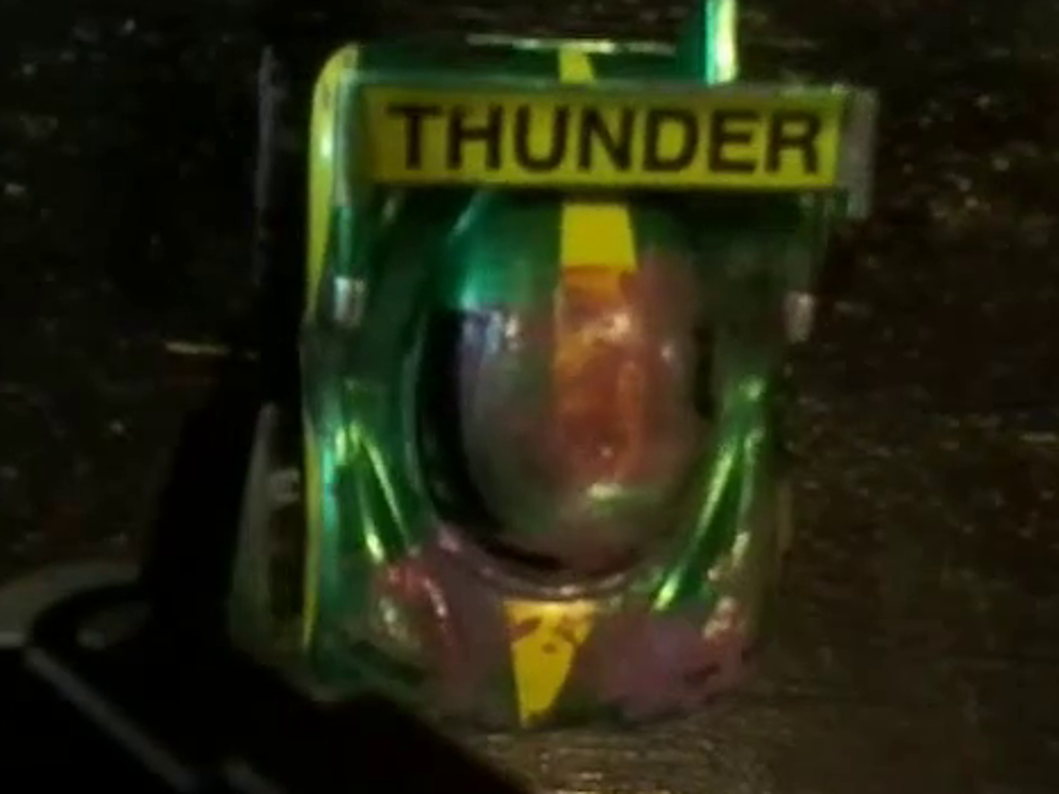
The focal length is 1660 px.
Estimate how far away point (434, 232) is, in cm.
16.9
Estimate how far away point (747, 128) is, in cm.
16.2
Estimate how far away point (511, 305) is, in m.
0.17
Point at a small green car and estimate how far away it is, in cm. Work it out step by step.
Pixel: (583, 198)
Endpoints: (302, 310), (779, 385)
Span in pixels = sqrt((779 - 302)^2 + (385 - 310)^2) = 483 px
Real span: about 5.0 cm
Distance = focal length * real span / span in pixels = 1660 * 5.0 / 483 = 17.2 cm
